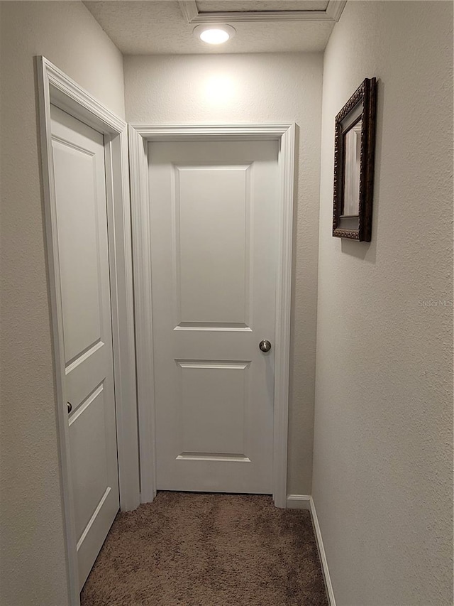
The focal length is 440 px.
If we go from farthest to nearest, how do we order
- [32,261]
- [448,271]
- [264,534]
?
[264,534], [32,261], [448,271]

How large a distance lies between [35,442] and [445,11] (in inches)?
57.7

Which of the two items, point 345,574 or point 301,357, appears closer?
point 345,574

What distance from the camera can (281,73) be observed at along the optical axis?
215 cm

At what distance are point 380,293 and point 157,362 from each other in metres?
1.60

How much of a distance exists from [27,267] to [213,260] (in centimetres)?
121

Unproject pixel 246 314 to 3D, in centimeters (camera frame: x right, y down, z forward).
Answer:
(11, 6, 242)

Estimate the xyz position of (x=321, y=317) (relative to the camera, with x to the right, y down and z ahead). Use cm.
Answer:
(46, 7, 215)

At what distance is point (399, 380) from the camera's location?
1001 mm

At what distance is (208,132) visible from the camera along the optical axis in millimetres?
2207

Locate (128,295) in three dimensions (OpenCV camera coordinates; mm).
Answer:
(-502, -36, 2248)

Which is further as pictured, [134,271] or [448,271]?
[134,271]

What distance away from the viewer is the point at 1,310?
46.1 inches

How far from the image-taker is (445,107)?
76 cm

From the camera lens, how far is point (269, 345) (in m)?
2.43

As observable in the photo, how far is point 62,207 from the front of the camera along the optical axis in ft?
5.47

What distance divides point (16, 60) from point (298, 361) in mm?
1773

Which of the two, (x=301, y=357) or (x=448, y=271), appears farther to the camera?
(x=301, y=357)

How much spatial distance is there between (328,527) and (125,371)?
3.95ft

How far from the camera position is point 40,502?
1.40 meters

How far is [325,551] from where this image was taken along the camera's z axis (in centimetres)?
196

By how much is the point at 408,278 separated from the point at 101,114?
1.48m

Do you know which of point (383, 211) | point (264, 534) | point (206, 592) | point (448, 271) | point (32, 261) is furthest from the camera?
point (264, 534)
